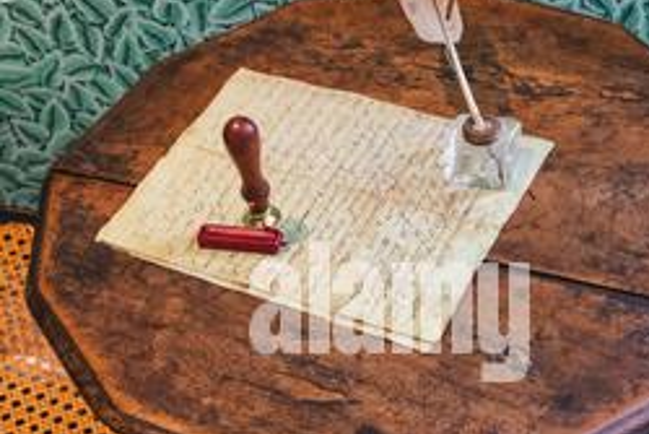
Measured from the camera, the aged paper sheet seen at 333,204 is 1.5 metres away.
